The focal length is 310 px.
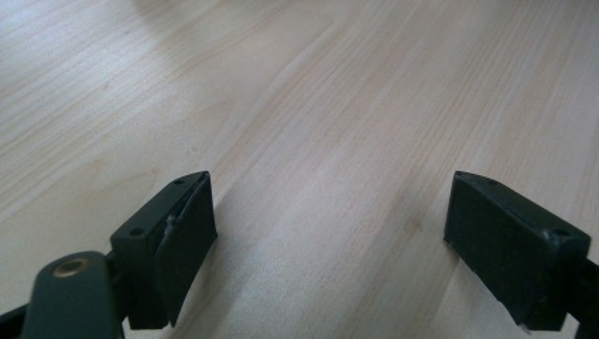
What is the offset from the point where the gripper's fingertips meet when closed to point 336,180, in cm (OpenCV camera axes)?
(0.4, -0.4, 0.1)

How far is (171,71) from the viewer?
0.141 meters

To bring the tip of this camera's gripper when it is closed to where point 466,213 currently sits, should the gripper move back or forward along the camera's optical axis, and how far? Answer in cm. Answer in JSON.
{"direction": "back", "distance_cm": 3.3}

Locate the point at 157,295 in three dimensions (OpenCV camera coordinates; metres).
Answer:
(-0.029, 0.026, 0.062)

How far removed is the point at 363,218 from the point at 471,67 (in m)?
0.094

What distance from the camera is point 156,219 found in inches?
2.58

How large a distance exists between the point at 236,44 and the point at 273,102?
1.65 inches

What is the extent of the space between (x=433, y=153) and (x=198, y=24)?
0.130 meters

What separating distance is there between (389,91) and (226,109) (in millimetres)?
71

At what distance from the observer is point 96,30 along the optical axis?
0.155 m

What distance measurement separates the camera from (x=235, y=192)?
0.367 ft

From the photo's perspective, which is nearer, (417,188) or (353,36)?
(417,188)

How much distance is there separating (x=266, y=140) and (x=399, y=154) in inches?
2.07

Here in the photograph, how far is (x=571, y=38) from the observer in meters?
0.152

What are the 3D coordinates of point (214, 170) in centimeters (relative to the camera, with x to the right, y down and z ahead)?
(-3.2, 0.0, 11.6)

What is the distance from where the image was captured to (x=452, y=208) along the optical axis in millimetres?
87

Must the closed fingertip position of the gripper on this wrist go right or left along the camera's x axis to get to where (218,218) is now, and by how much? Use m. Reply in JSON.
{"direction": "left", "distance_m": 0.038}

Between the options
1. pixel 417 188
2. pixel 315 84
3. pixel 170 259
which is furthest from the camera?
pixel 315 84

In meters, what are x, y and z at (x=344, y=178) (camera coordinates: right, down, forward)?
(0.017, 0.003, 0.115)

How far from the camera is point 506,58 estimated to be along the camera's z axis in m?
0.146

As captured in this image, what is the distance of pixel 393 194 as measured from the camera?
0.112 m

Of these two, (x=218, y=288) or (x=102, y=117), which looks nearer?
(x=218, y=288)

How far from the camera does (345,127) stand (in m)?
0.126

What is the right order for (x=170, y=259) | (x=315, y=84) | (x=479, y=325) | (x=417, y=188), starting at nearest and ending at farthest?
(x=170, y=259) < (x=479, y=325) < (x=417, y=188) < (x=315, y=84)

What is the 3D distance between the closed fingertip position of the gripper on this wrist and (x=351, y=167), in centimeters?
1.4

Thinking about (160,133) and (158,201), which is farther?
(160,133)
